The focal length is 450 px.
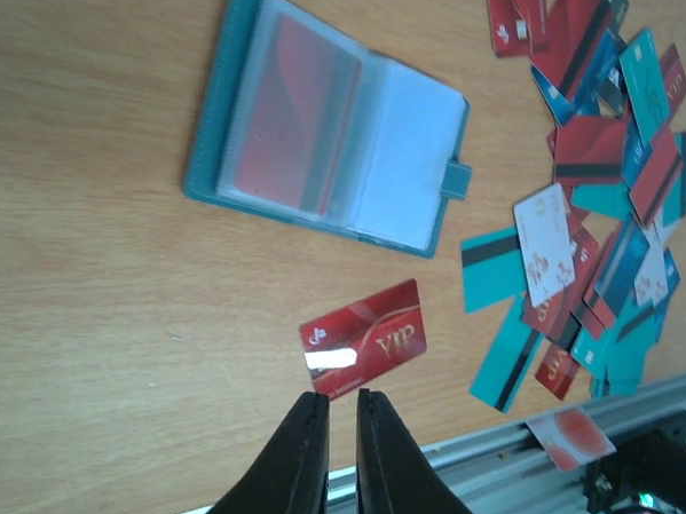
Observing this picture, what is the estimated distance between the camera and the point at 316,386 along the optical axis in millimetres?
263

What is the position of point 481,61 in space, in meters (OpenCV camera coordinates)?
(0.091, -0.128, 0.292)

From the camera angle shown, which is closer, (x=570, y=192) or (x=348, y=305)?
(x=348, y=305)

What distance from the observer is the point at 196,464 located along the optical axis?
233 millimetres

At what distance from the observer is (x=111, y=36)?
18.7cm

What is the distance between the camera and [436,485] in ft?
0.193

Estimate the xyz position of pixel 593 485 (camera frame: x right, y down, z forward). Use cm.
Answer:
(23.7, 21.7, 42.2)

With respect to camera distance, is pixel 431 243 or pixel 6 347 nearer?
pixel 6 347

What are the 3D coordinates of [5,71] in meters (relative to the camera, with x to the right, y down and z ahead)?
(-0.131, -0.072, 0.171)

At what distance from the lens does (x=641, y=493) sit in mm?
460

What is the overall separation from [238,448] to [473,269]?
19.1 centimetres

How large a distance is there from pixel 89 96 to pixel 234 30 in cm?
6.9

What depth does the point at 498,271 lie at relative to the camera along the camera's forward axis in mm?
329

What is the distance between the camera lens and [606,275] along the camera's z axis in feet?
1.300

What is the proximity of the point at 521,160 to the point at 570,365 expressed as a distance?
0.632 feet

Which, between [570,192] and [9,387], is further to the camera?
[570,192]

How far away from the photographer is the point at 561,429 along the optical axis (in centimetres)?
41.7

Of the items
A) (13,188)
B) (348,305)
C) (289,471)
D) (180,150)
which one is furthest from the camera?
(348,305)

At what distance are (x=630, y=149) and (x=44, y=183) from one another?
43.0cm

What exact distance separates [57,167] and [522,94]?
290mm

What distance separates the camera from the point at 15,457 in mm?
191

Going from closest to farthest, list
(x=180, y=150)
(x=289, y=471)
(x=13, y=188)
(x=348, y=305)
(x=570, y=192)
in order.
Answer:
(x=289, y=471) → (x=13, y=188) → (x=180, y=150) → (x=348, y=305) → (x=570, y=192)

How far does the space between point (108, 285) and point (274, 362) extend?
0.094 meters
